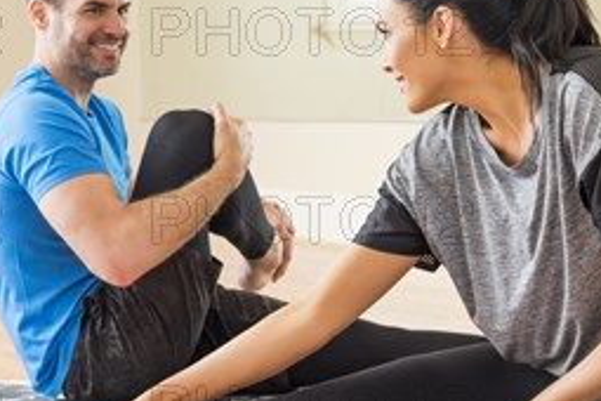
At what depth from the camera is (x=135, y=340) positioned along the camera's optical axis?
3.09m

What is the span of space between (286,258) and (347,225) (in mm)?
3218

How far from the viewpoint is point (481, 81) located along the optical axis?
2.27 meters

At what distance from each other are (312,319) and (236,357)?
0.12 metres

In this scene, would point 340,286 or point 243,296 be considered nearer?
point 340,286

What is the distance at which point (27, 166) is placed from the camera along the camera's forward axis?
293cm

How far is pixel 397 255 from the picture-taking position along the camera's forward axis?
7.99 ft

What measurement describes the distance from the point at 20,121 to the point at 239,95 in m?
4.23

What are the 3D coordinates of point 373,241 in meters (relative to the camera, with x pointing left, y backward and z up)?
(-0.10, -2.45, -0.06)

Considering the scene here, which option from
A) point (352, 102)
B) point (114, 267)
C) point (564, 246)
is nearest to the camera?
point (564, 246)

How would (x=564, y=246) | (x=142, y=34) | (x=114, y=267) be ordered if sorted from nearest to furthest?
1. (x=564, y=246)
2. (x=114, y=267)
3. (x=142, y=34)

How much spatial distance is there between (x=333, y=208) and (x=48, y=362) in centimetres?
354

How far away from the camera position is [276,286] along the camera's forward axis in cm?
523

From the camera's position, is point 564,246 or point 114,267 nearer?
point 564,246

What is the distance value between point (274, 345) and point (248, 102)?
4.67 m

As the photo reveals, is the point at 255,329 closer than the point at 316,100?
Yes

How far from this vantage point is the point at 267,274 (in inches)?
135

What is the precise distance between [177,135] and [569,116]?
1026 mm

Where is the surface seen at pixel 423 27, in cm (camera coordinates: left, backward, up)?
(-15, -227, 21)

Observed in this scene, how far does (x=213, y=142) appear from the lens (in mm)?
3092

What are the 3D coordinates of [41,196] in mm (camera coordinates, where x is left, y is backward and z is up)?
(411, -2917, 5)

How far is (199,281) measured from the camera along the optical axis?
312cm

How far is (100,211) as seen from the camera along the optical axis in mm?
2884
